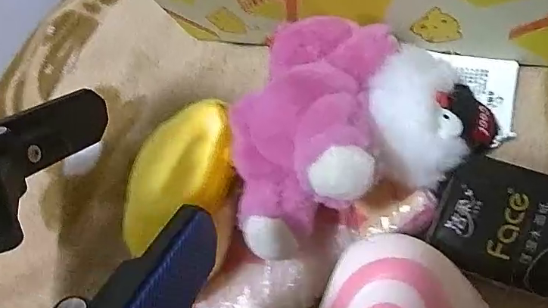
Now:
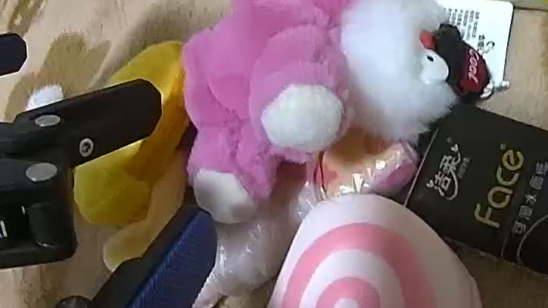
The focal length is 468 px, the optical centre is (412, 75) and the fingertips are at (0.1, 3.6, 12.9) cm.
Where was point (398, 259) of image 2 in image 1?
[423, 286]
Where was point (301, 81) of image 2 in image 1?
[340, 142]
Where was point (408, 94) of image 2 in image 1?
[427, 147]
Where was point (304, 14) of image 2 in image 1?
[338, 82]
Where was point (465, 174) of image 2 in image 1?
[478, 215]
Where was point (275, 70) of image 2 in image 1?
[318, 133]
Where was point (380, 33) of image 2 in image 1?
[403, 96]
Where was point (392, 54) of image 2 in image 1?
[413, 114]
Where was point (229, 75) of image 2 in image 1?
[274, 135]
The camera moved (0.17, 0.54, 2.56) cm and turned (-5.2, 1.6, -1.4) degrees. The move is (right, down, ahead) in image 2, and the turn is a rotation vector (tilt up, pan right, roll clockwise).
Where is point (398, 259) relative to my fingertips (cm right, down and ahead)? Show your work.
Match in image 1: (423, 286)
Lens distortion: too large to triangulate
Depth by eye ≈ 11.3 cm
Right of the camera ≈ -0.4 cm
Down from the camera ≈ 4.7 cm
Offset = (right, down, depth) - fingertips = (-0.4, 4.7, 11.3) - (0.1, 3.6, 12.9) = (-0.5, 1.1, -1.6) cm
Between the fingers? yes
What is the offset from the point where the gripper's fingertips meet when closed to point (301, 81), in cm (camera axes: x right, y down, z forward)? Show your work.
Match in image 1: (340, 142)
Lens distortion: small
Corrected for the turn = (340, 142) rotated by (5.2, -1.6, 1.4) degrees = (326, 97)
Shift in x = 326 - 301 = 25 px
Pixels from centre = 326 - 412 = -86 px
Depth = (focal length × move right - pixels from centre × move ahead) / shift = (468 × 0.17 - (-86) × 2.56) / 25 = (79.56 - (-220.16)) / 25 = 299.72 / 25 = 12.0 cm
Right of the camera = (x - centre x) × depth / focal length = (301 - 412) × 12.0 / 468 = -2.8 cm
Down from the camera = (y - centre y) × depth / focal length = (81 - 75) × 12.0 / 468 = 0.2 cm
Offset = (right, down, depth) - fingertips = (-2.8, 0.2, 12.0) - (0.1, 3.6, 12.9) = (-2.9, -3.4, -0.9) cm
Between the fingers? no
